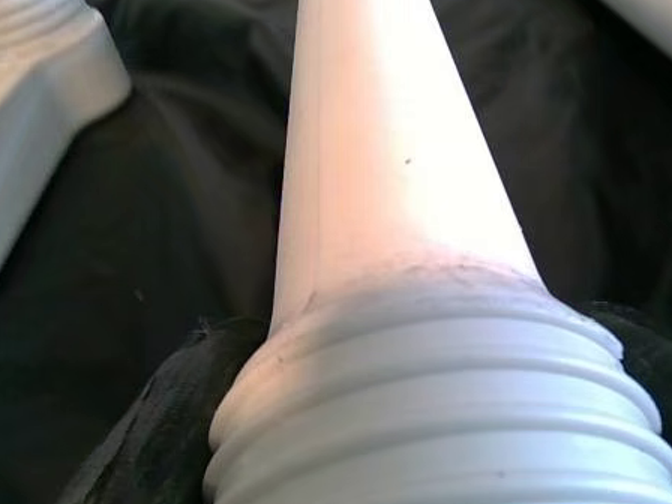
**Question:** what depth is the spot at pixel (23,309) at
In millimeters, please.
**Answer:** 178 millimeters

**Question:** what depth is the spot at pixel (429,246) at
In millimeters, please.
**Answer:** 75 millimeters

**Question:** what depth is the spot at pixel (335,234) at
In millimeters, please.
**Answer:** 81 millimeters

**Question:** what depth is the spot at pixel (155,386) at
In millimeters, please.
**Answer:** 70 millimeters

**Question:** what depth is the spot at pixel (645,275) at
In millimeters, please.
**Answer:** 137 millimeters

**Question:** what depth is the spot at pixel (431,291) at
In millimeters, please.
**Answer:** 64 millimeters

